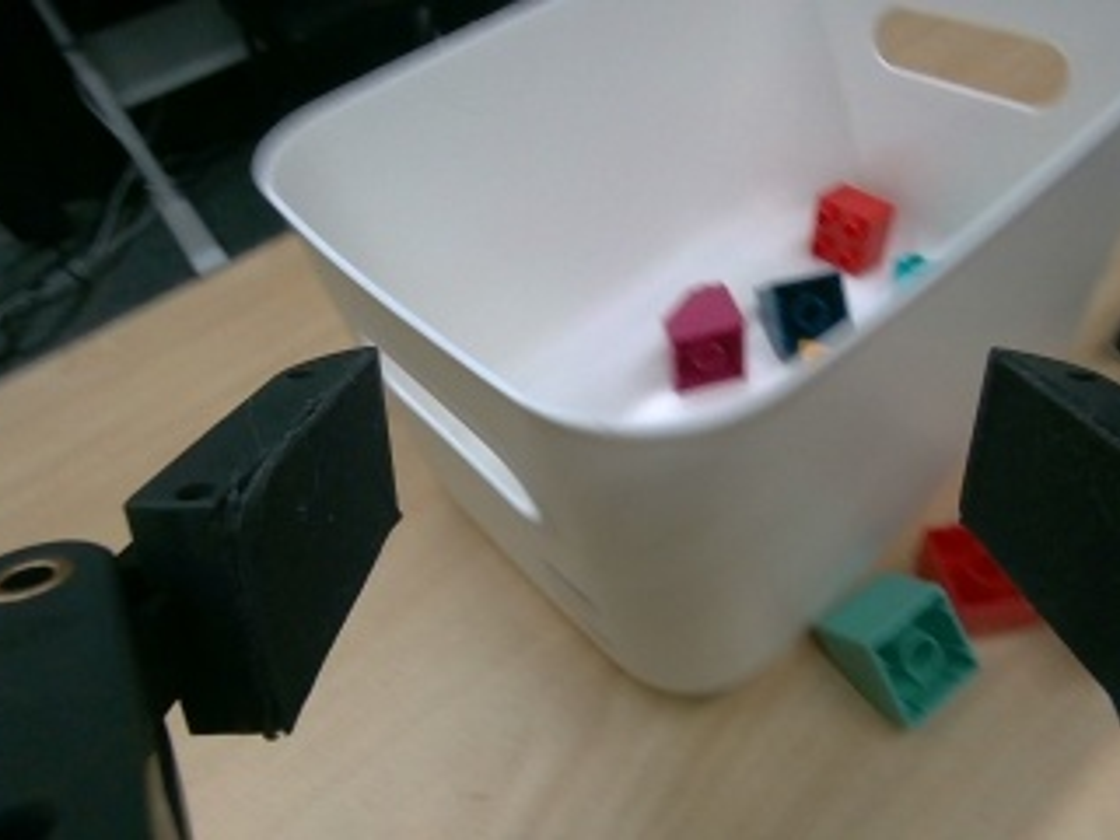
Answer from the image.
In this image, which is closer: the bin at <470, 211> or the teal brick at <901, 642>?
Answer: the teal brick
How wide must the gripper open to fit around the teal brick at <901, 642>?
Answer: 40 millimeters
